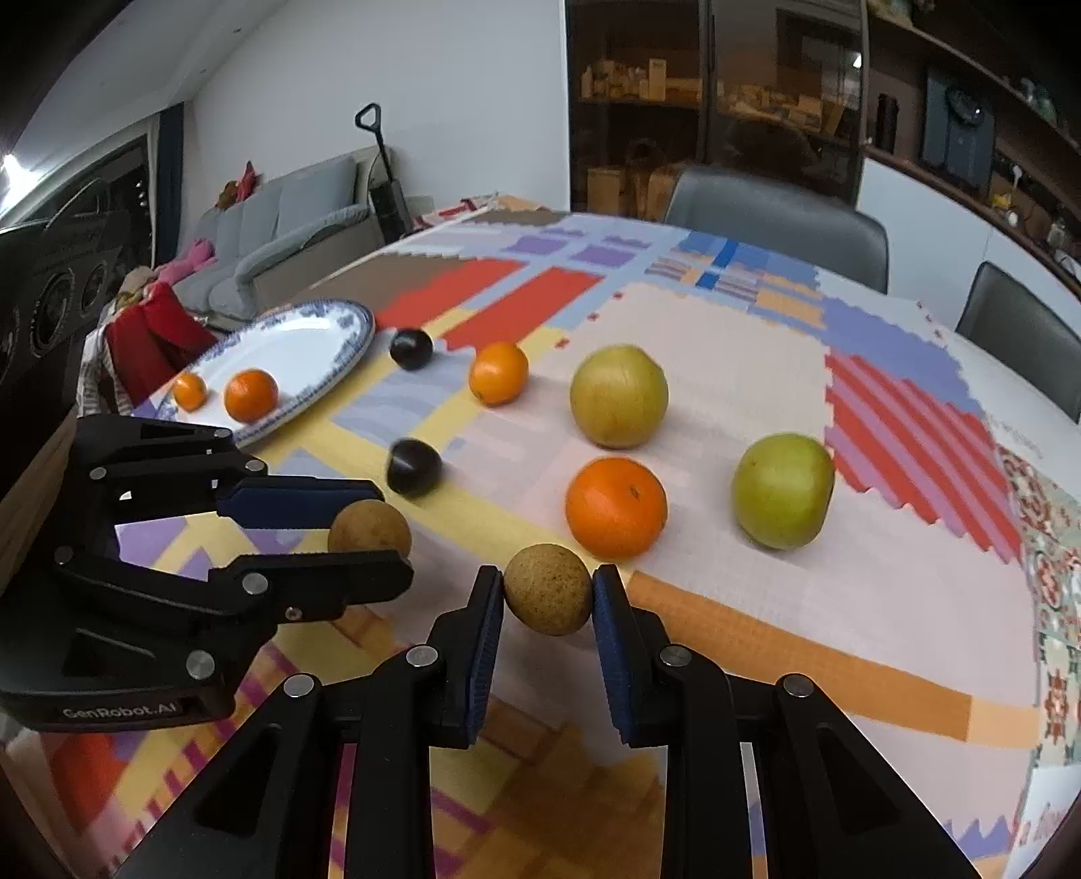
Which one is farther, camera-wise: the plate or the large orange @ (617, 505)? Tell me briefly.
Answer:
That would be the plate.
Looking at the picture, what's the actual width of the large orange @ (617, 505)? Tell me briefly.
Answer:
Probably around 3.8 centimeters.
